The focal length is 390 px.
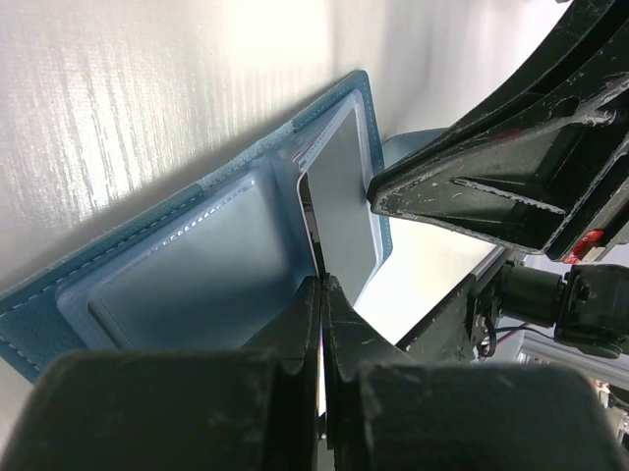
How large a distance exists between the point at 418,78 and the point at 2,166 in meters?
0.193

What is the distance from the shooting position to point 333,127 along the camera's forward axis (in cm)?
14.2

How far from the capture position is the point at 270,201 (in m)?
0.125

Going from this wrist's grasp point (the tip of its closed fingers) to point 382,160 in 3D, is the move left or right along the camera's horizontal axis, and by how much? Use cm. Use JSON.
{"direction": "right", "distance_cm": 3.0}

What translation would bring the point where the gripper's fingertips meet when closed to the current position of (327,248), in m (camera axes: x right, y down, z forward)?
(0.002, -0.014, 0.002)

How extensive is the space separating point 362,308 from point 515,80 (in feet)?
0.435

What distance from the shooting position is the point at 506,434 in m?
0.030

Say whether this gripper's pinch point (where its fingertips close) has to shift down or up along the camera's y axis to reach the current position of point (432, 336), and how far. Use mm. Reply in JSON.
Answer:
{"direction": "down", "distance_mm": 63}

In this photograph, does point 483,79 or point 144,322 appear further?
point 483,79

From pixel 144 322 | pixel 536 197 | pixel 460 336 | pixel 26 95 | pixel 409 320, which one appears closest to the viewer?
pixel 26 95

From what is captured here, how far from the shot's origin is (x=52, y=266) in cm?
8.7

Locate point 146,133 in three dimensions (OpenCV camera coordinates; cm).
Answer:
(-4.5, -2.7, 10.0)

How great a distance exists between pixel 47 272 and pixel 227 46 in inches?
3.09

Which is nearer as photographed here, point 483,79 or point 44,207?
point 44,207

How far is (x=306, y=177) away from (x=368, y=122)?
58 millimetres

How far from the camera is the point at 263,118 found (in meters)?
0.130

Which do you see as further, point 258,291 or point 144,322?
point 258,291

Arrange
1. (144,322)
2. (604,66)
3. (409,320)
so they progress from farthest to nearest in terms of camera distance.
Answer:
(409,320), (604,66), (144,322)

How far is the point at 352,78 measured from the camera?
0.524 ft

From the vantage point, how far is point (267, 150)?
0.128 meters

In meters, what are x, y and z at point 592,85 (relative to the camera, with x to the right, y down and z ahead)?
(0.093, -0.051, 0.129)

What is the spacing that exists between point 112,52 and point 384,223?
146 mm

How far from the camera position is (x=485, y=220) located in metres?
0.176

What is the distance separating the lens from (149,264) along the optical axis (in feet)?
0.323

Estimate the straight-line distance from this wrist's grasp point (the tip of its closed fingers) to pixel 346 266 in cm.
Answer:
2.3

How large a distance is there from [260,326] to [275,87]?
0.083 m

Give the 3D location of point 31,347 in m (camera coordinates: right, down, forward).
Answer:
(-0.065, 0.025, 0.086)
